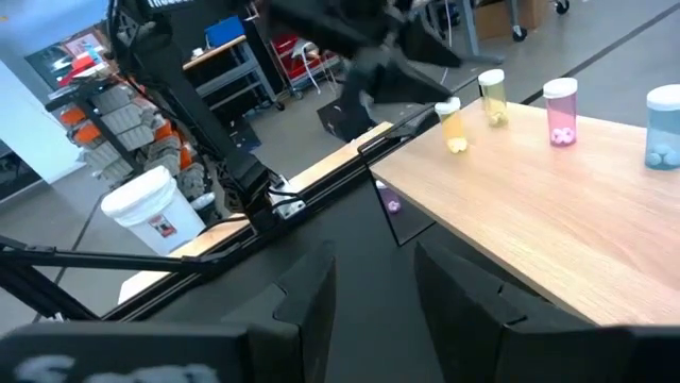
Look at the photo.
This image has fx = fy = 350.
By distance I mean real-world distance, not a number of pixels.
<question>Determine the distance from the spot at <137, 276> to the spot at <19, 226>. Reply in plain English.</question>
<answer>Straight-line distance, the spot at <137, 276> to the spot at <19, 226>: 198.7 in.</answer>
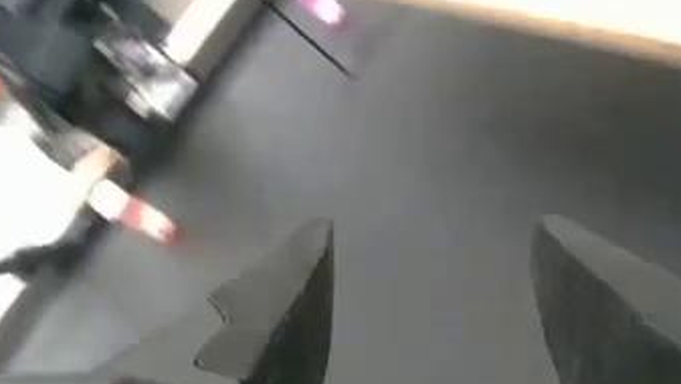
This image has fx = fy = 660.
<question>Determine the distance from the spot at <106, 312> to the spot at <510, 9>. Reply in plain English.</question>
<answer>Straight-line distance, the spot at <106, 312> to the spot at <510, 9>: 20.0 in.</answer>
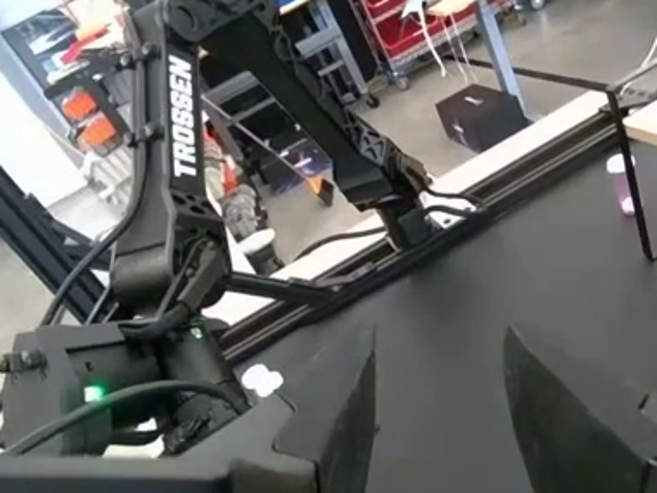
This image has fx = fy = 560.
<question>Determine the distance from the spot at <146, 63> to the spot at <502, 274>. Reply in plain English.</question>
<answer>Straight-line distance, the spot at <146, 63> to the spot at <502, 274>: 15.6 in.</answer>
